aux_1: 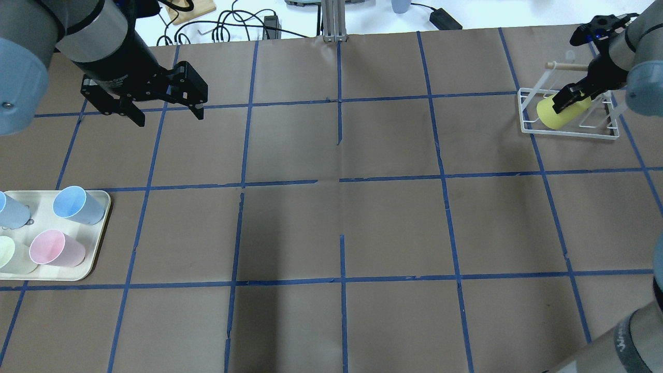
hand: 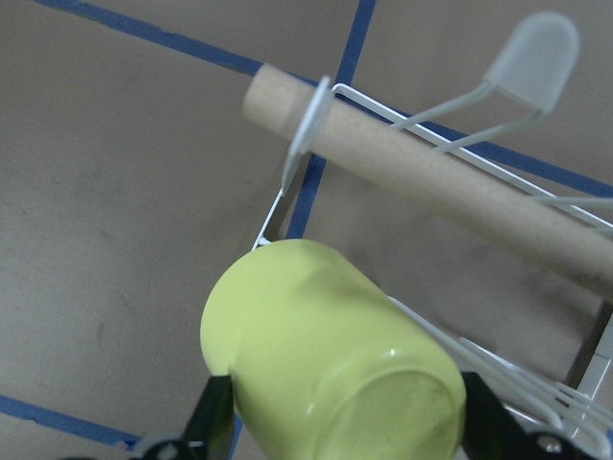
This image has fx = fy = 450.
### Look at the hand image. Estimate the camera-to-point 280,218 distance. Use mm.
About 270 mm

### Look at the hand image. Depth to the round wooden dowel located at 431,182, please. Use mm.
About 102 mm

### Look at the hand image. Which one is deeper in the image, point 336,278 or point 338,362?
Point 336,278

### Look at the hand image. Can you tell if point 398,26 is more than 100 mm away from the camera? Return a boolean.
True

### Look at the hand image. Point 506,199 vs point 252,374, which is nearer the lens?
Point 506,199

